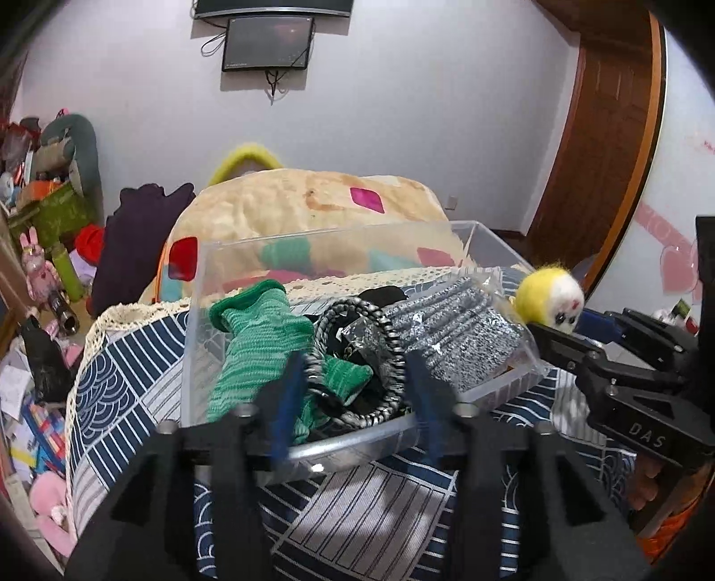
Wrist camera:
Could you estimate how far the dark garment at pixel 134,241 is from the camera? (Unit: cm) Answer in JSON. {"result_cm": 45.0}
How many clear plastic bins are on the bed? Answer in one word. One
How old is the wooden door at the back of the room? Can't tell from the photo.
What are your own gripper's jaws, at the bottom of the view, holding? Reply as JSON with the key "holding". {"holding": null}
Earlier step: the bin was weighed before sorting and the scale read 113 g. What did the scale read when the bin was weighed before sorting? 113 g
